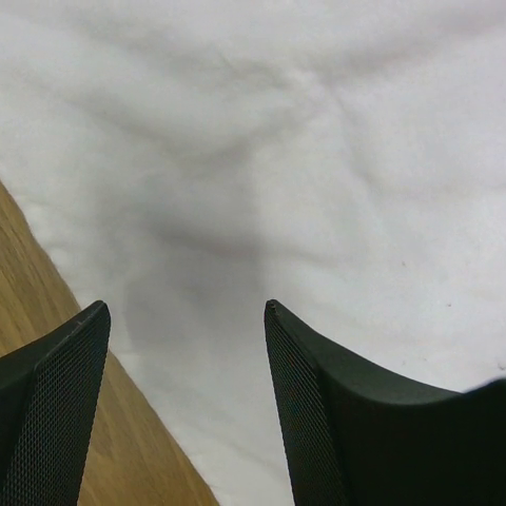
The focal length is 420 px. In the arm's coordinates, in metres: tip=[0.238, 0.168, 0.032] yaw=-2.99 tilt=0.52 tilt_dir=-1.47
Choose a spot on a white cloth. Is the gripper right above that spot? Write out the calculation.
White cloth: pixel (206, 158)
Going straight down, the gripper lands at: (184, 285)
Error right in the image ≈ 0.009 m
Error up in the image ≈ 0.051 m
Image right, in the arm's axes = (cos(yaw), sin(yaw)) = (cos(-2.99), sin(-2.99)) = (-0.989, -0.151)
Image up, in the arm's axes = (-sin(yaw), cos(yaw)) = (0.151, -0.989)
Move = error right · image right + error up · image up = 0.009 · (-0.989, -0.151) + 0.051 · (0.151, -0.989) = (-0.001, -0.052) m
Goal = tip + move = (0.238, 0.168) + (-0.001, -0.052) = (0.237, 0.116) m
Distance to move = √((-0.001)² + (-0.052)²) = 0.052 m
Lined up (within 0.02 m)? 0.052 ≥ 0.02, so no
